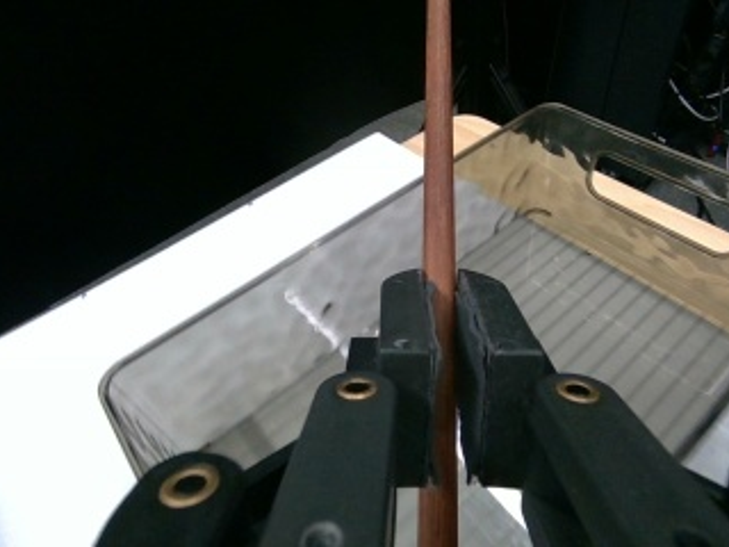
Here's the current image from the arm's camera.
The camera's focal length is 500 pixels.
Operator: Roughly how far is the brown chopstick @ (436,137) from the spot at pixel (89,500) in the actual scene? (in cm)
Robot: It comes to 22.8 centimeters.
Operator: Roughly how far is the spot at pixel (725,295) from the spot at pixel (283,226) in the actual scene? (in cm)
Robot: It comes to 26.5 centimeters.
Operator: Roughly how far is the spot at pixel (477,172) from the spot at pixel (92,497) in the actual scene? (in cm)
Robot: It comes to 24.8 centimeters.
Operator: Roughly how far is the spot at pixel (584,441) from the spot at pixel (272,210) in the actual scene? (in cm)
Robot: It comes to 32.2 centimeters.
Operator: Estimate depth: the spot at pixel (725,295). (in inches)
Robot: I'd estimate 9.5 inches.
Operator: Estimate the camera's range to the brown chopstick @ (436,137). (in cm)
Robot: It's roughly 12.7 centimeters from the lens.
